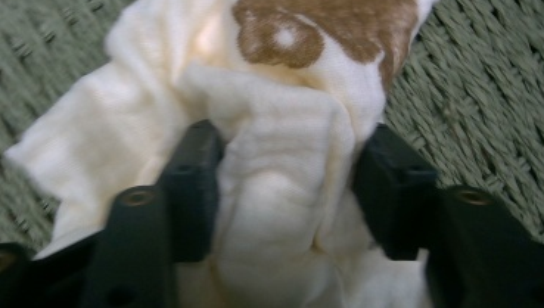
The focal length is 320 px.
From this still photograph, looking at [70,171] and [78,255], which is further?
[70,171]

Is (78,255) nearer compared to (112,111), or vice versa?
(78,255)

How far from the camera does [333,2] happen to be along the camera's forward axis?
93 millimetres

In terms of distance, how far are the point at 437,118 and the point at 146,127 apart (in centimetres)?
9.8

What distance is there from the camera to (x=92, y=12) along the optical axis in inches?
4.21

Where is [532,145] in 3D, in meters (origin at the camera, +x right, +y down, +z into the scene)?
(0.093, -0.003, 0.115)

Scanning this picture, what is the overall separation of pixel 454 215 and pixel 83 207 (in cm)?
9.6

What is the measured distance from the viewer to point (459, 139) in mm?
114

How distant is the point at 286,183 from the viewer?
9.4 cm

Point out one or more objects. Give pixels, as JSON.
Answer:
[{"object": "cloth", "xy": [283, 83]}]

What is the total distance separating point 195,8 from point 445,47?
3.38 inches

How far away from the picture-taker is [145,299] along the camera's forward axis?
0.157 feet

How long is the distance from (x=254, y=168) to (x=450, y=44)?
3.21 inches

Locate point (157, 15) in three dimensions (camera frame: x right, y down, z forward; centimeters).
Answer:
(-3.4, -4.1, 9.4)

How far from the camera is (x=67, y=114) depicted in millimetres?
93

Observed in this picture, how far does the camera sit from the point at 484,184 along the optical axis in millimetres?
115

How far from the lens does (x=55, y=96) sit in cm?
10.4

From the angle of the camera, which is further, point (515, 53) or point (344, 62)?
point (515, 53)
